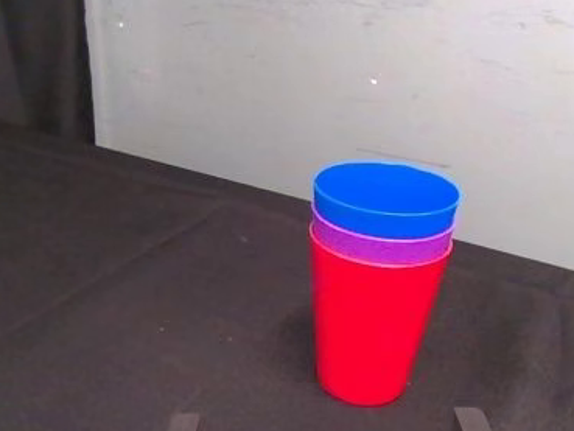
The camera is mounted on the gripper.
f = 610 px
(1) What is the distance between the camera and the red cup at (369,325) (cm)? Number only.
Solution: 26
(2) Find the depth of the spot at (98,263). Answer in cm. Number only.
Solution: 40
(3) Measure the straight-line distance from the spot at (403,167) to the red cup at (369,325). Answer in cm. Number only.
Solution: 8
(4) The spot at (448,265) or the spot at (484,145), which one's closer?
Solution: spot at (448,265)
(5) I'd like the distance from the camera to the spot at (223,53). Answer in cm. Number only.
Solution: 84
